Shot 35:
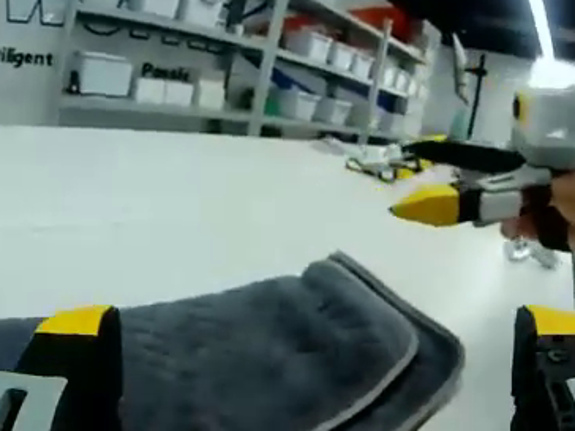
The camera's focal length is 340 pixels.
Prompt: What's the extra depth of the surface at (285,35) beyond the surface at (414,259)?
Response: 239.7 centimeters

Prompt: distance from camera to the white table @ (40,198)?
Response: 39.8 centimeters

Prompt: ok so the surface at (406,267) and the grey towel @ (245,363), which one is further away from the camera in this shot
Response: the surface at (406,267)

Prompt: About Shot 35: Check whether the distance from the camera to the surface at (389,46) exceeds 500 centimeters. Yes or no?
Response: no

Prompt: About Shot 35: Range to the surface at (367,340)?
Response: 23.1 centimeters

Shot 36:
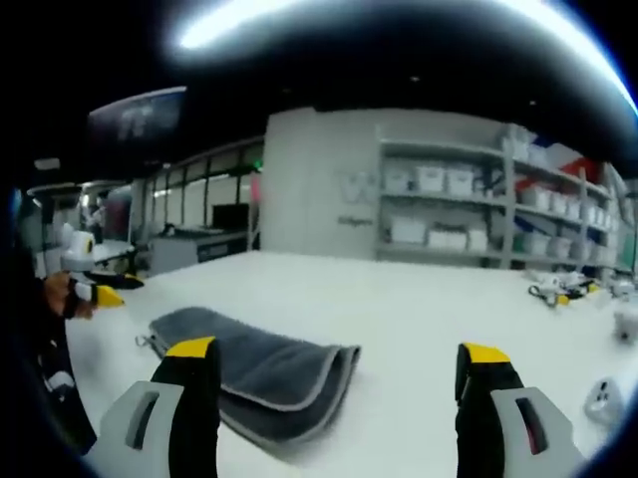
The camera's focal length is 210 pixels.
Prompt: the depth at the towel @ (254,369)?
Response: 22.5 centimeters

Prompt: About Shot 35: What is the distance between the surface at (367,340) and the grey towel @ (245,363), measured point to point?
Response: 8.9 centimeters

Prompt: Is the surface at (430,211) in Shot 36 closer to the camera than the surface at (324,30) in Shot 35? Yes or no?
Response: yes

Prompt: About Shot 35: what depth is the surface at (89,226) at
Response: 37.5 centimeters

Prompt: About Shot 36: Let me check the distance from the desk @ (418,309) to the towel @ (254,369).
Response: 43.4 centimeters

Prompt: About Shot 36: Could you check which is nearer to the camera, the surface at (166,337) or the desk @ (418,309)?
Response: the surface at (166,337)

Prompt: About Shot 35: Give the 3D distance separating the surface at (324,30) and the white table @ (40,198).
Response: 367.2 centimeters

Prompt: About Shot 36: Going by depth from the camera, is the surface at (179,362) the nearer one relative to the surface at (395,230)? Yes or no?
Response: yes

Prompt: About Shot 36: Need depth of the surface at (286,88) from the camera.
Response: 220.2 centimeters

